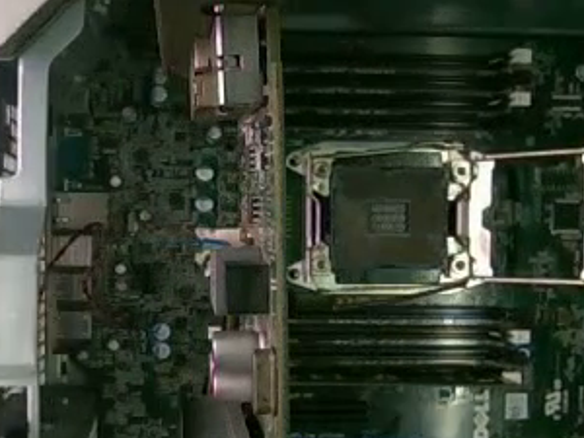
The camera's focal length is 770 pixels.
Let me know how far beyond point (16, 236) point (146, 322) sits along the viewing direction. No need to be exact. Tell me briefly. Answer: By about 15 centimetres.
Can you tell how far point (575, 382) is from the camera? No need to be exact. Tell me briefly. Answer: Approximately 40 centimetres.
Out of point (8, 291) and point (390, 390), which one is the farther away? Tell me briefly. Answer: Farther: point (390, 390)
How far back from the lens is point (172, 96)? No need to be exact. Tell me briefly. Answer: Somewhere near 37 centimetres.
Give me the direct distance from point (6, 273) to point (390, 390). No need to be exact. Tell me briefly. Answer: approx 23 centimetres
